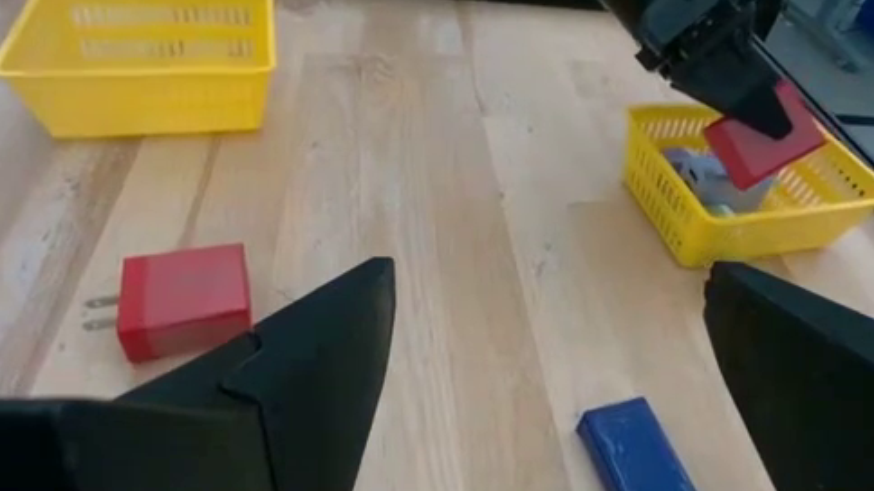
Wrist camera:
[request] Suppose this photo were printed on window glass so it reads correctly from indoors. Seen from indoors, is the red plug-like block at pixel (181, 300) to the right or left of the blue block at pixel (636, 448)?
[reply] Left.
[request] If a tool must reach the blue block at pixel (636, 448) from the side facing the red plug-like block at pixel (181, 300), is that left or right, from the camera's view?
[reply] Left.
